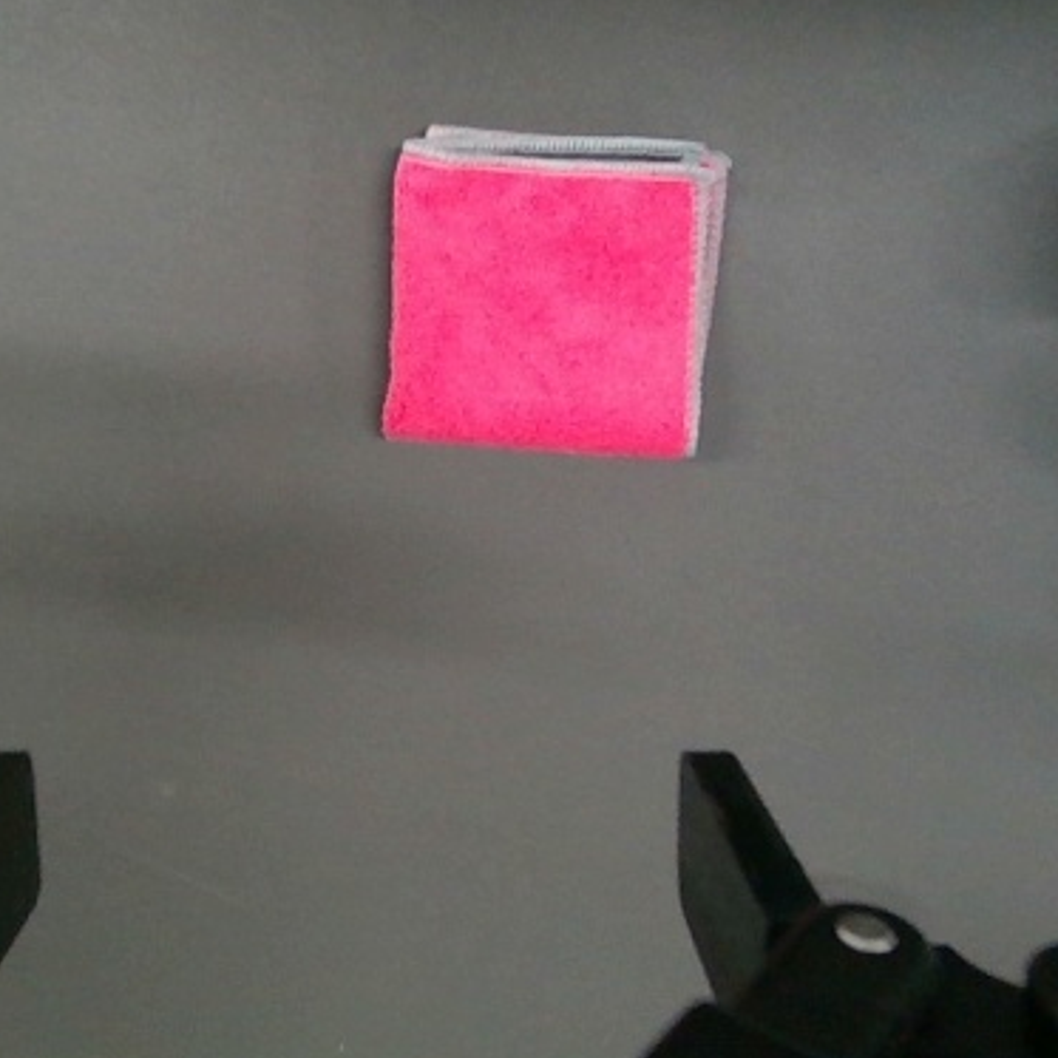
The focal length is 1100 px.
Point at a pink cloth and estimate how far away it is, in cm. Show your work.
Pixel: (554, 256)
Edge pixels: (396, 286), (710, 301)
Apparent size = sqrt((710 - 396)^2 + (301 - 286)^2) = 314 px
Physical size: about 11.9 cm
Distance = focal length * physical size / apparent size = 1100 * 11.9 / 314 = 41.7 cm
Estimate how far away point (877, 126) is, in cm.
40.9
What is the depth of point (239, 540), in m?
0.465
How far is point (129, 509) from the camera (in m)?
0.467
